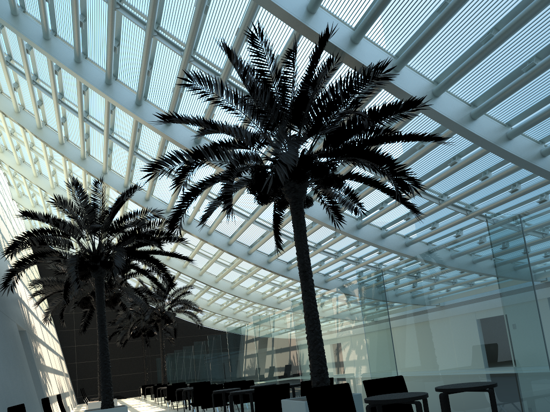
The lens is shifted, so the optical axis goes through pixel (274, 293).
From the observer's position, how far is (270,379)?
12913 mm

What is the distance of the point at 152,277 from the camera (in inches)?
543

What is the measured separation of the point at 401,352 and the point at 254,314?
937 inches

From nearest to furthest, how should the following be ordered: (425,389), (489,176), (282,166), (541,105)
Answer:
(282,166), (425,389), (541,105), (489,176)

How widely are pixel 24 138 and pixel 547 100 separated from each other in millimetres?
19455

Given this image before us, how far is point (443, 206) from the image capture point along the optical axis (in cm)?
1284

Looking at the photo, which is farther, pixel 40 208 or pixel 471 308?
pixel 40 208

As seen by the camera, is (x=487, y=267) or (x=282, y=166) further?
(x=282, y=166)

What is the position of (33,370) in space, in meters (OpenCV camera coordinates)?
(-7.65, 2.47, 14.84)

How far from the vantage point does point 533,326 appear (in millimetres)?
5173

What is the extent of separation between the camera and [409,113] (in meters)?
8.34

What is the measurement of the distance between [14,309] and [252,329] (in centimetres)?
702

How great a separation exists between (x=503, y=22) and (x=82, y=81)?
35.1 ft

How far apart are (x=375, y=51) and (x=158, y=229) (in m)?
6.76

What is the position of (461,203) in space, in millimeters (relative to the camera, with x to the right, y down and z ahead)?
(5272, -2530, 13226)

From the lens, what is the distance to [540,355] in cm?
513

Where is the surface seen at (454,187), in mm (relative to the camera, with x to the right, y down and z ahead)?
(4801, -2833, 12552)

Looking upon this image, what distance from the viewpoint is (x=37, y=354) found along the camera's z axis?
1650 centimetres

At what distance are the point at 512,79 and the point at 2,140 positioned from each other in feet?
74.9

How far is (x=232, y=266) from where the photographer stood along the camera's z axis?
22606 mm

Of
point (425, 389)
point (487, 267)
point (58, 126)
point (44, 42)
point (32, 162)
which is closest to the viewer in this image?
point (487, 267)

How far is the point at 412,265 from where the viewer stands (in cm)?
725

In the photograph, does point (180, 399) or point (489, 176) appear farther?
point (180, 399)
